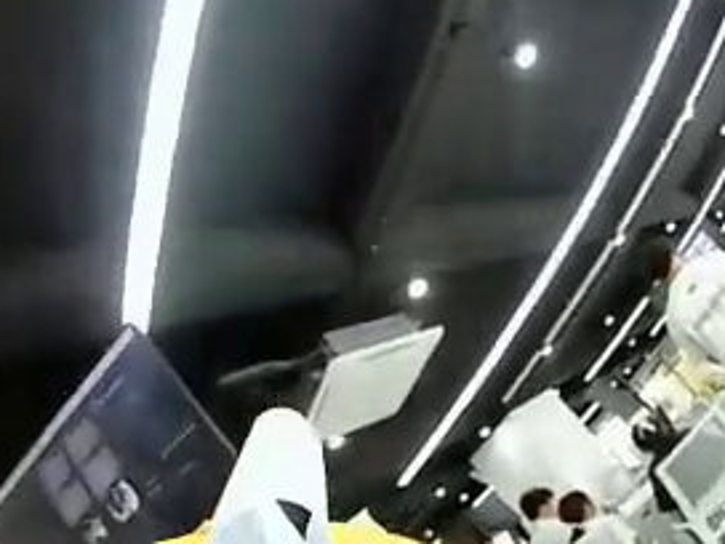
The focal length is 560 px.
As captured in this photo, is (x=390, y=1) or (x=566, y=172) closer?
(x=390, y=1)

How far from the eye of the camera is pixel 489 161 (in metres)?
3.386

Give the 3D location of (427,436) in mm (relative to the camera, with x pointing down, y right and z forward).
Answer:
(1592, 664, 5323)

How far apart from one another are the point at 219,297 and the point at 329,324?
32.97 inches

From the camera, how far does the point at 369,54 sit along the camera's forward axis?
8.088 feet

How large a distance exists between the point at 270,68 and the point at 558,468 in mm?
5294

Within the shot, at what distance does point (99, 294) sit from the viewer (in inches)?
96.64

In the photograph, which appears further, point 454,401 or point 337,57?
point 454,401

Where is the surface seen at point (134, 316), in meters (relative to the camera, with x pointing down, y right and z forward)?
(0.175, -0.892, 2.081)

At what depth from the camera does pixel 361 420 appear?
385.4cm

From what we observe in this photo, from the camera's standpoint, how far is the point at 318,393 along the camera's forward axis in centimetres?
332.1

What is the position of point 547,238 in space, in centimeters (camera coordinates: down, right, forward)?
(-26.4, 149.4, 434.8)

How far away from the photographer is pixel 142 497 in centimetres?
70.8

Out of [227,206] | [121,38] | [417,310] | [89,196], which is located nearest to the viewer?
[121,38]

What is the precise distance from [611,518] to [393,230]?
2029 mm

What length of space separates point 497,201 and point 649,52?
182.1 centimetres

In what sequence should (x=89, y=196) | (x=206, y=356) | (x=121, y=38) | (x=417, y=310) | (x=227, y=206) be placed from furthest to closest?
(x=417, y=310) → (x=206, y=356) → (x=227, y=206) → (x=89, y=196) → (x=121, y=38)

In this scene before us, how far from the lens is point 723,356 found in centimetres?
219.2

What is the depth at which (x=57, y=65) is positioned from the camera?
1783 mm

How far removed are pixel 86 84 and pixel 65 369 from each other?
1483 mm

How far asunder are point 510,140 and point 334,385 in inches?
73.27

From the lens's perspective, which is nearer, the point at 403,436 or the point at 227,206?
the point at 227,206

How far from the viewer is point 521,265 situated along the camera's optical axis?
4394mm
